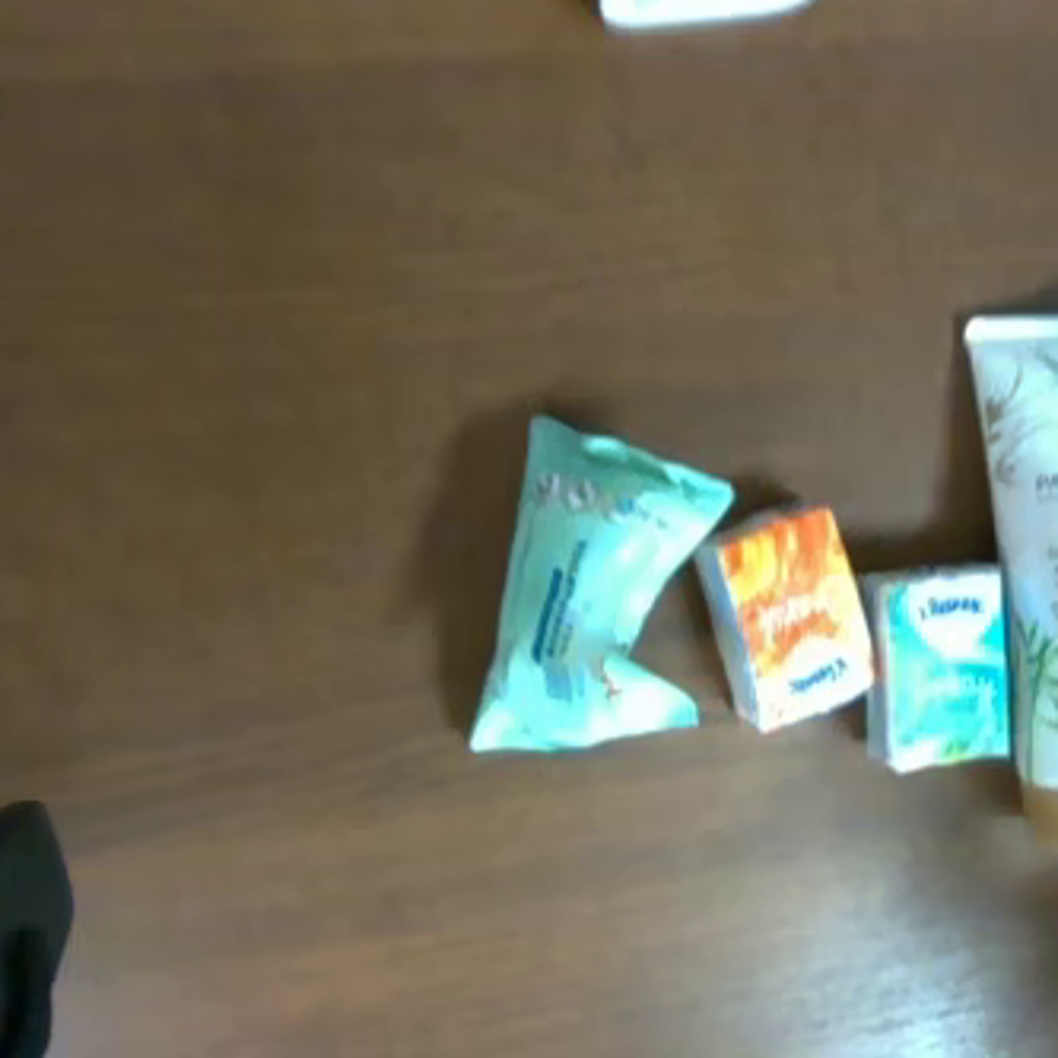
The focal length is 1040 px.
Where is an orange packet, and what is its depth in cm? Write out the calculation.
Pixel: (779, 583)
Endpoints: (761, 520), (816, 713)
Span in pixels = sqrt((816 - 761)**2 + (713 - 520)**2) = 201 px
Physical span ~ 7.8 cm
Distance = focal length * physical span / span in pixels = 1040 * 7.8 / 201 = 40.4 cm
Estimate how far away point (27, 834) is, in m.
0.090
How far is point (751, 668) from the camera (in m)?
0.387
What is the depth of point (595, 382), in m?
0.401
